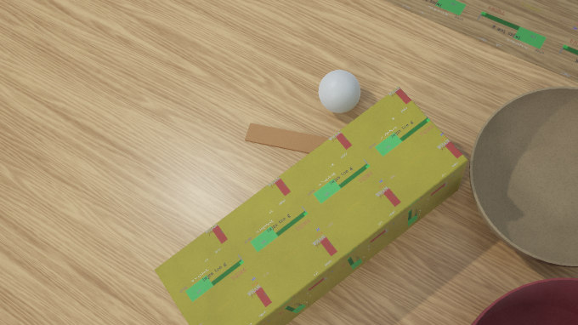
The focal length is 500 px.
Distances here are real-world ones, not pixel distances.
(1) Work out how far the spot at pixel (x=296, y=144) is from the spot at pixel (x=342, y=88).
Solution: 7.5 cm
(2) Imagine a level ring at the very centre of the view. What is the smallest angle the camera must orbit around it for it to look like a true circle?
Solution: 25°
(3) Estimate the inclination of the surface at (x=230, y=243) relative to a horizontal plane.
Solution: 0°
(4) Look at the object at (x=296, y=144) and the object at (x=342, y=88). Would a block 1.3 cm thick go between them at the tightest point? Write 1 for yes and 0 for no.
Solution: 1
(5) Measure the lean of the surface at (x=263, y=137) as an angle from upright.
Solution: 90°
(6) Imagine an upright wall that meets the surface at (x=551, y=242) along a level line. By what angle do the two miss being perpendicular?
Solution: 33°
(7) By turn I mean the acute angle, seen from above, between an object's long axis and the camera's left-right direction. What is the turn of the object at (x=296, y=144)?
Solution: 16°
